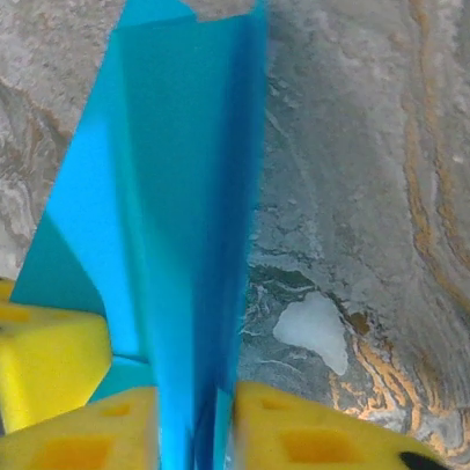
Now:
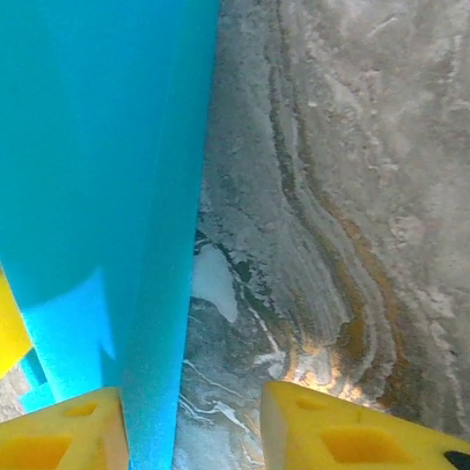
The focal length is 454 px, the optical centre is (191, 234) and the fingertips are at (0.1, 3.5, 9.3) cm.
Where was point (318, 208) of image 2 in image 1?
[458, 266]
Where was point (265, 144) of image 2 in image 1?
[396, 195]
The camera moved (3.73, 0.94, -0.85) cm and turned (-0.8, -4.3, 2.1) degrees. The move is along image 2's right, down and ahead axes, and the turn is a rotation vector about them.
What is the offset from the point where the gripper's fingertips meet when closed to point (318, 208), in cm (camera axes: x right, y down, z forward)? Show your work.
Match in image 1: (458, 266)
Lens distortion: small
Corrected for the turn = (458, 266) rotated by (0.8, 4.3, -2.1) degrees = (507, 250)
Parallax in x = 507 − 318 = 189 px
Pixels from centre = 507 − 191 = 316 px
Depth = (focal length × move right − pixels from centre × move ahead) / parallax = (454 × 3.73 − 316 × (-0.85)) / 189 = (1693.42 − (-268.6)) / 189 = 1962.02 / 189 = 10.4 cm
Right of the camera = (x − centre x) × depth / focal length = (318 − 191) × 10.4 / 454 = 2.9 cm
Down from the camera = (y − centre y) × depth / focal length = (208 − 234) × 10.4 / 454 = -0.6 cm
From the fingertips = (right, down, depth) − fingertips = (2.9, -0.6, 10.4) − (0.1, 3.5, 9.3) = (2.8, -4.1, 1.1) cm
Between the fingers? no
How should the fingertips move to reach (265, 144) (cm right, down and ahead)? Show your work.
Match in image 1: (396, 195)
Lens distortion: small
Corrected for the turn = (396, 195) rotated by (0.8, 4.3, -2.1) degrees = (437, 179)
Parallax in x = 437 − 265 = 172 px
Pixels from centre = 437 − 191 = 246 px
Depth = (focal length × move right − pixels from centre × move ahead) / parallax = (454 × 3.73 − 246 × (-0.85)) / 172 = (1693.42 − (-209.1)) / 172 = 1902.52 / 172 = 11.1 cm
Right of the camera = (x − centre x) × depth / focal length = (265 − 191) × 11.1 / 454 = 1.8 cm
Down from the camera = (y − centre y) × depth / focal length = (144 − 234) × 11.1 / 454 = -2.2 cm
From the fingertips = (right, down, depth) − fingertips = (1.8, -2.2, 11.1) − (0.1, 3.5, 9.3) = (1.7, -5.7, 1.8) cm
Between the fingers? no
